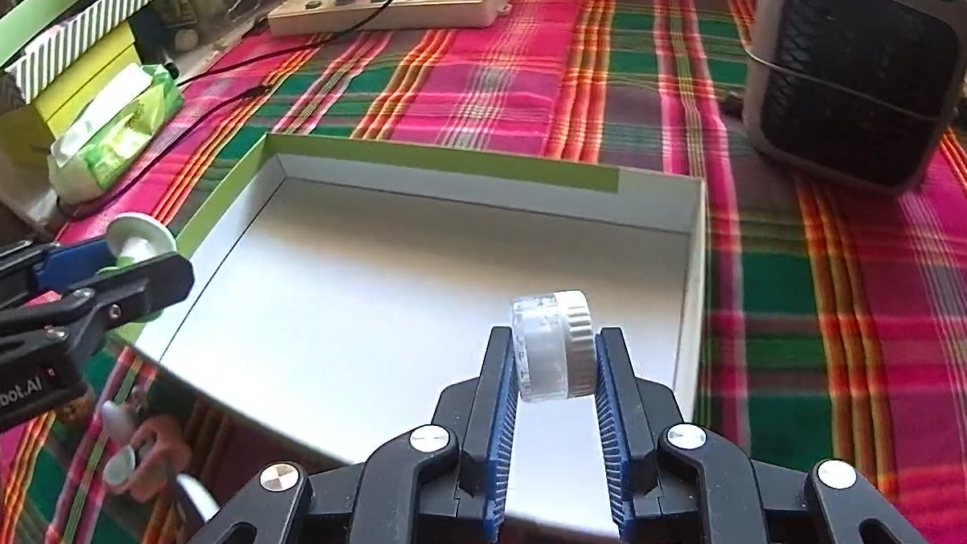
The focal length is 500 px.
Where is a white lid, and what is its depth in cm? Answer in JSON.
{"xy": [552, 345], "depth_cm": 10.8}
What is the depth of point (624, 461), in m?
0.070
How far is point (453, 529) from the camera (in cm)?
6.2
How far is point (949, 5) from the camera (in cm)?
15.6
